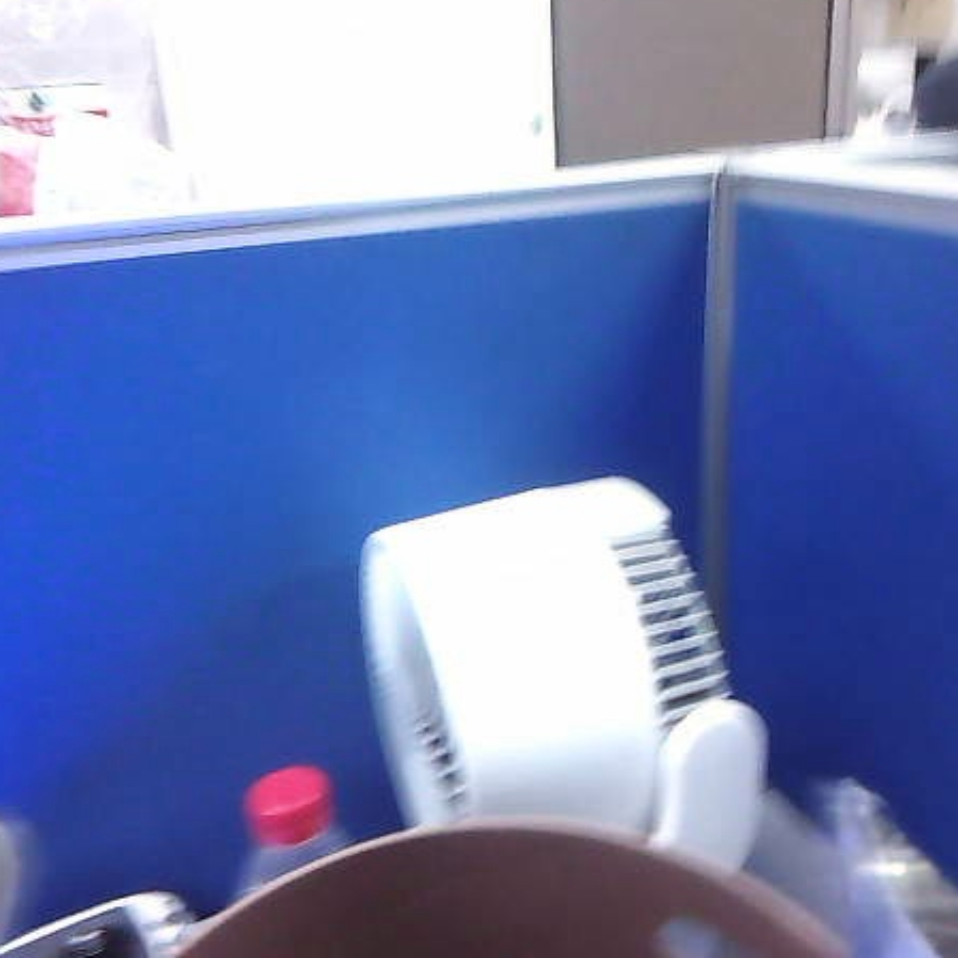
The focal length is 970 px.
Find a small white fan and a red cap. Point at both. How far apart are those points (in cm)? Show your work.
Small white fan: at (545, 653), depth ≈ 45.5 cm
Red cap: at (289, 807), depth ≈ 42.4 cm
Offset across the image ≈ 12.8 cm
Depth offset = 45.5 - 42.4 = 3.1 cm
Straight-line distance = sqrt(offset across the image^2 + depth offset^2) = sqrt(12.8^2 + 3.1^2) = 13.2 cm
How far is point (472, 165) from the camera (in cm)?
189.4
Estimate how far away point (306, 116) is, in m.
1.765
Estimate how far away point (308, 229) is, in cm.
55.1
